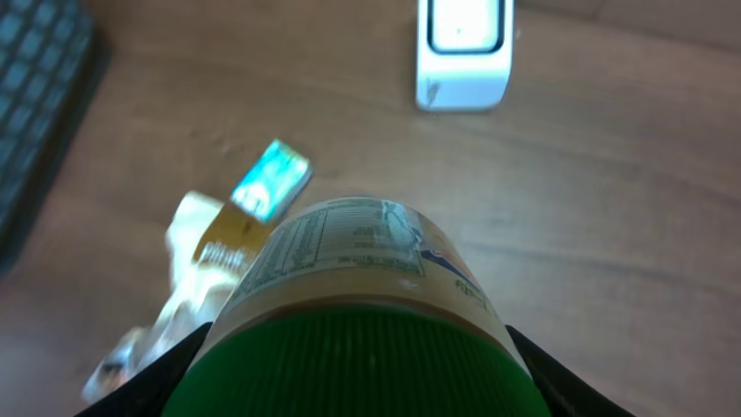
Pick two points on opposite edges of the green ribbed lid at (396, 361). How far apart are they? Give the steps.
True size: about 5.5 cm
Endpoints: (198, 361), (513, 361)
Size in pixels = 513 - 198 = 315 px
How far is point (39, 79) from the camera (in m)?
0.385
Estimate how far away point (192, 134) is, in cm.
43.9
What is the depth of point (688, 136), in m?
0.381
